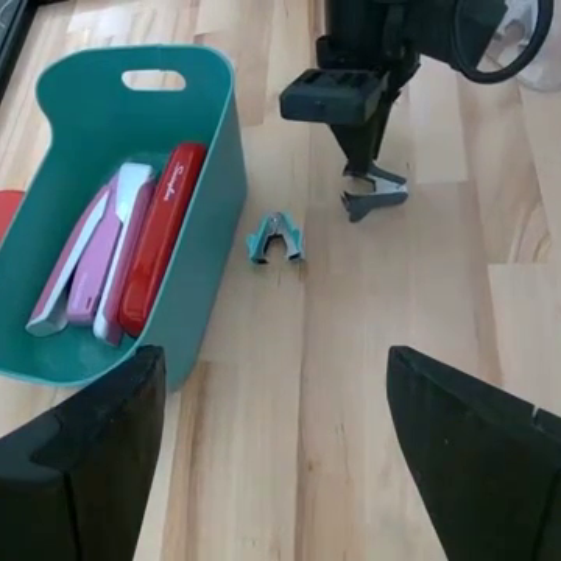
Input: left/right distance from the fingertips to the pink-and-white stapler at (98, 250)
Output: 13 centimetres left.
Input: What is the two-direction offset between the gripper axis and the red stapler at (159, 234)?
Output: 7 centimetres left / 4 centimetres down.
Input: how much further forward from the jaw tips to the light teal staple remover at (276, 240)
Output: 32 centimetres.
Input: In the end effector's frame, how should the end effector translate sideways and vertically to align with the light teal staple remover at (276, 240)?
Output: 2 centimetres right / 6 centimetres down.
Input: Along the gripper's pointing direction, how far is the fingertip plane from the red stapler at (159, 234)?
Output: 29 centimetres.
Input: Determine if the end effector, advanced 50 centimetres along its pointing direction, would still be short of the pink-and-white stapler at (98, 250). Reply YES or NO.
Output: NO.
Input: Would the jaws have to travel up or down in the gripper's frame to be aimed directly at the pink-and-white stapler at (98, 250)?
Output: Down.
